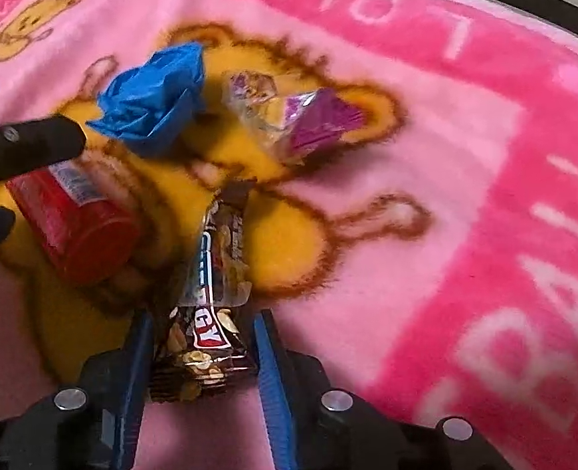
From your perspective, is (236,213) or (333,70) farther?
(333,70)

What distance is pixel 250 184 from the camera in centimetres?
15.7

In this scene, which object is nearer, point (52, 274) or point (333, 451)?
point (333, 451)

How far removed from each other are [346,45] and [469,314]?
6.05 inches

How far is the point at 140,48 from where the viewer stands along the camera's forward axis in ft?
0.742

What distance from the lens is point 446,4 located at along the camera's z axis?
0.210 metres

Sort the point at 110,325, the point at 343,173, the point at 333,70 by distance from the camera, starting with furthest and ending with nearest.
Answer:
the point at 333,70, the point at 343,173, the point at 110,325

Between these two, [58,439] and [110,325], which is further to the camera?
[110,325]

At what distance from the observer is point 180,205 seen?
158mm

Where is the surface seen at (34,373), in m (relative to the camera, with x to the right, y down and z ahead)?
(-0.088, 0.051, 0.118)

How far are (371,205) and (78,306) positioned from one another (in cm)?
11.4

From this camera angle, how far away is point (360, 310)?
0.407 feet

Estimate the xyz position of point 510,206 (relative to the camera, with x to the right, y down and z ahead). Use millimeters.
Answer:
(86, -10, 139)

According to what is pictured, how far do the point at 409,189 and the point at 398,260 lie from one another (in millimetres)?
32

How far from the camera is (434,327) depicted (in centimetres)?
11.7

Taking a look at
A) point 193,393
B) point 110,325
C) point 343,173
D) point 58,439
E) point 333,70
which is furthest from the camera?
point 333,70

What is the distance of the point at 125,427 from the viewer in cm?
7.1

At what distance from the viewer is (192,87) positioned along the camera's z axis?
162mm

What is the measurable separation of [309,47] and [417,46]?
5.9cm

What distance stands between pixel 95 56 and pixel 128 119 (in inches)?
5.05

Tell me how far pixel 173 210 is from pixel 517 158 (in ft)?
0.475

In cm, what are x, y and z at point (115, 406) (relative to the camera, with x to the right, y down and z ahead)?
(-3.4, 3.6, 7.4)

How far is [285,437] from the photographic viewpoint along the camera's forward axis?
7.5cm
